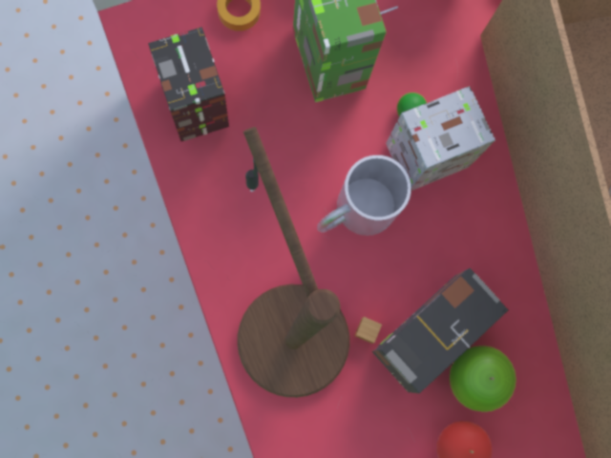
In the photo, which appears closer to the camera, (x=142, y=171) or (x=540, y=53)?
(x=540, y=53)

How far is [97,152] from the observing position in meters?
1.690

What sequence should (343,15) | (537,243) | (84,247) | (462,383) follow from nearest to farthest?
(343,15) < (462,383) < (537,243) < (84,247)

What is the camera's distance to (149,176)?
168.7 cm

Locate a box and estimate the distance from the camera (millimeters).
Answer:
[440,331], 913 millimeters

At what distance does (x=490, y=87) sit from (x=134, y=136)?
34.08 inches

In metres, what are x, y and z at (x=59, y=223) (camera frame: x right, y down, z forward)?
(-0.477, -0.010, 1.662)

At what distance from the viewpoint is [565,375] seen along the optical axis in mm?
987

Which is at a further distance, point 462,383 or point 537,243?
point 537,243

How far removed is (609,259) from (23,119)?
4.093 ft

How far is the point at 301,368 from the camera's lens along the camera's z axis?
3.151ft

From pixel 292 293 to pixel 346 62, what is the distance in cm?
26.5

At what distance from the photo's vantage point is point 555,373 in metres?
0.987

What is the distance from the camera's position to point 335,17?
863 mm

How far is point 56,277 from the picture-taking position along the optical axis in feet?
5.394

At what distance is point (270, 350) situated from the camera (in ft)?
3.156

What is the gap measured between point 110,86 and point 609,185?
1.048 metres

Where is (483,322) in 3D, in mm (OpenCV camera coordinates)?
(191, 100, 917)
